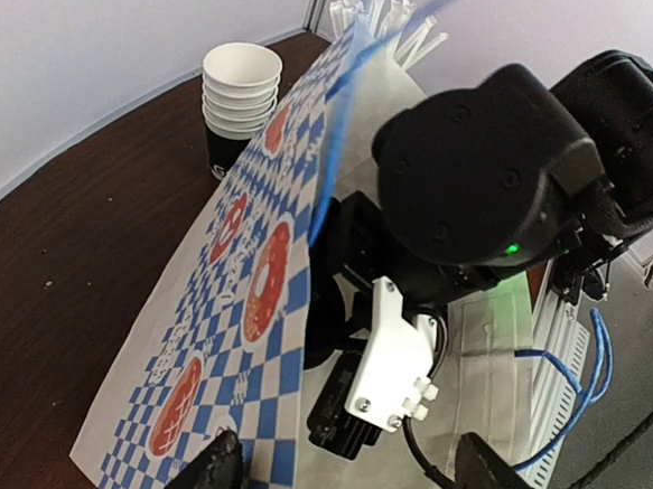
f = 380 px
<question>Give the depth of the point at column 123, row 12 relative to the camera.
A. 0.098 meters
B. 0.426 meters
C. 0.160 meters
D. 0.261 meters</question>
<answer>B. 0.426 meters</answer>
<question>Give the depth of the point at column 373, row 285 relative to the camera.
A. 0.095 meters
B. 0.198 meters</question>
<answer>B. 0.198 meters</answer>
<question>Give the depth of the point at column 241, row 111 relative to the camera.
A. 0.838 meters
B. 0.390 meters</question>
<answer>B. 0.390 meters</answer>
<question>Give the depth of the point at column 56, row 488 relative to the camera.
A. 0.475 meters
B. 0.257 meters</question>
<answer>B. 0.257 meters</answer>
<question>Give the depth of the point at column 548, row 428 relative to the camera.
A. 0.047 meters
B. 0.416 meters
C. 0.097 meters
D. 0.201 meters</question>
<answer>B. 0.416 meters</answer>
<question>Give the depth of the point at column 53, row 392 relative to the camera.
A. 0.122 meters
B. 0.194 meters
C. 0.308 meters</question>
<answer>C. 0.308 meters</answer>
